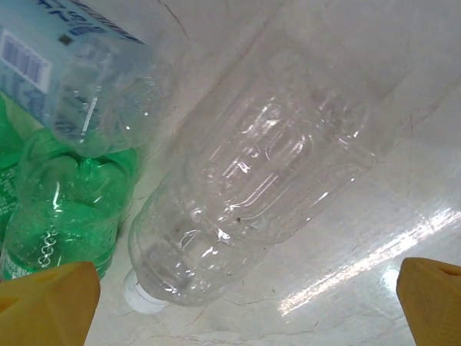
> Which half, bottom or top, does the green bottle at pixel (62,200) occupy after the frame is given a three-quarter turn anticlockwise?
top
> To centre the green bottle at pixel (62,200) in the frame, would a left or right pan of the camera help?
left
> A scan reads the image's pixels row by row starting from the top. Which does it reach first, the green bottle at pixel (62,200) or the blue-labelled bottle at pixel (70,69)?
the blue-labelled bottle
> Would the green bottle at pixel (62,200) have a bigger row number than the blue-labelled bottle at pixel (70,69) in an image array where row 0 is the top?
yes
